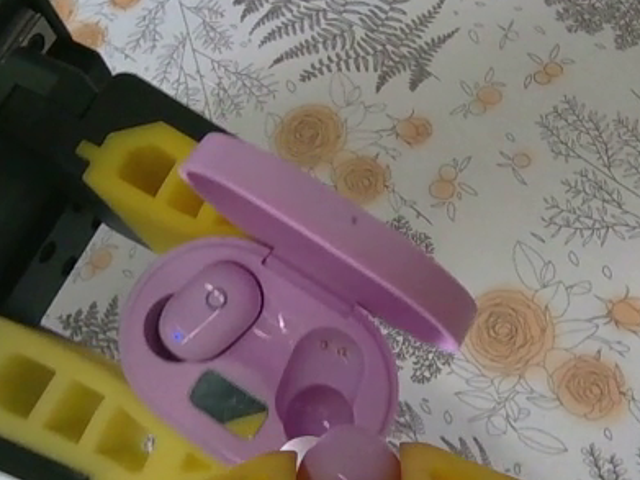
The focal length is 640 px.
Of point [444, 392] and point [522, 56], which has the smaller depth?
Point [444, 392].
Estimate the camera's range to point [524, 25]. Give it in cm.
Roughly 35.2 cm.
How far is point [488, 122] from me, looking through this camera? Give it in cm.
Roughly 33.2 cm.
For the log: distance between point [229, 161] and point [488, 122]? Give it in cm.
Roughly 25.5 cm.
